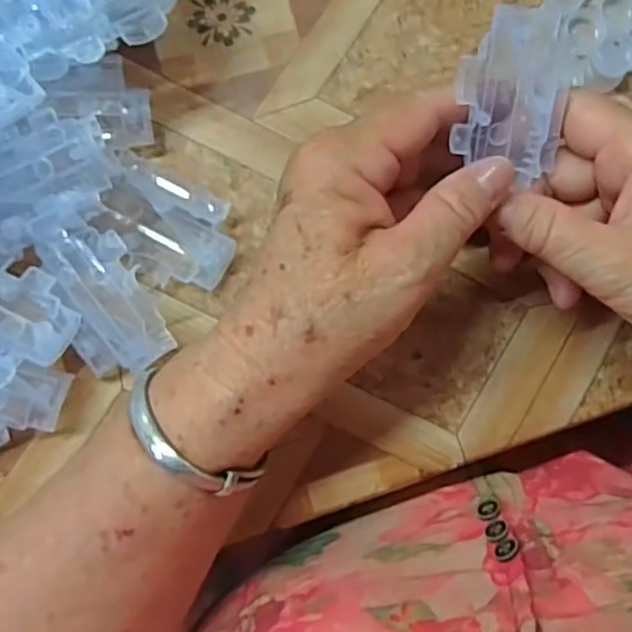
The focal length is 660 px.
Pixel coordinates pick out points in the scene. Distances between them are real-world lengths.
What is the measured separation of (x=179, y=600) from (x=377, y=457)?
9.3 cm

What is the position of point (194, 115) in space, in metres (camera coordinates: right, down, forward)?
(-0.054, -0.091, 0.303)

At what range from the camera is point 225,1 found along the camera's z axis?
0.30 m

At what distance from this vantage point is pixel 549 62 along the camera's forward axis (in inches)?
8.81

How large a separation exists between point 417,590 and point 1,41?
0.26 meters

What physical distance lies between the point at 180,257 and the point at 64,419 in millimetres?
82

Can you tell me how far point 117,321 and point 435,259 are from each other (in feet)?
0.45

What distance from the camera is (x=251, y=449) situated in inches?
9.16

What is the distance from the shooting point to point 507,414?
294 mm

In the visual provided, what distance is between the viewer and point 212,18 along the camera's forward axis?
30.3cm

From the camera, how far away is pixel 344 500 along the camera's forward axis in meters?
0.30

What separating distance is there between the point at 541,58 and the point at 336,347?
0.417 ft

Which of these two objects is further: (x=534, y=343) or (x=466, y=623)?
(x=534, y=343)

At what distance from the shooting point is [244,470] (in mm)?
241

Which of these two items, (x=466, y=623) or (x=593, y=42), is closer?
(x=466, y=623)

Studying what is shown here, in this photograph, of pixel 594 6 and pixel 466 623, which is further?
pixel 594 6

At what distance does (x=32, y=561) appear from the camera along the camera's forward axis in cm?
23.8

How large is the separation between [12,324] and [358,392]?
0.469 ft

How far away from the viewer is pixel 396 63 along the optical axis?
0.986 feet

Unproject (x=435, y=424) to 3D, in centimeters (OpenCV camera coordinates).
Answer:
(5.4, 4.8, 29.5)

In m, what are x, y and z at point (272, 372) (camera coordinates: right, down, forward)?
(-0.013, 0.018, 0.220)
